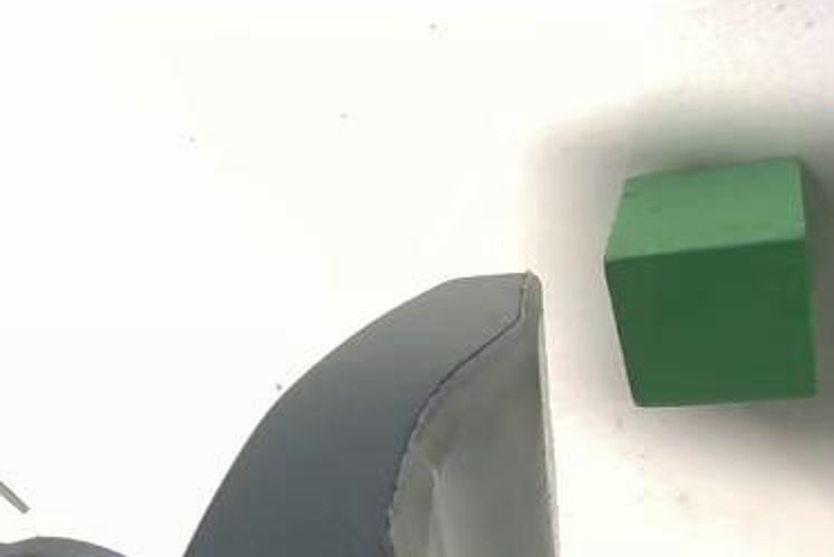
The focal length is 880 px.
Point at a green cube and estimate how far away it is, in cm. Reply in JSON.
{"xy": [714, 282], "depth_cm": 17.5}
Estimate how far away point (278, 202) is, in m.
0.231
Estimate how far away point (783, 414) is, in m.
0.238
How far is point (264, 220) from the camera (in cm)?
23.5
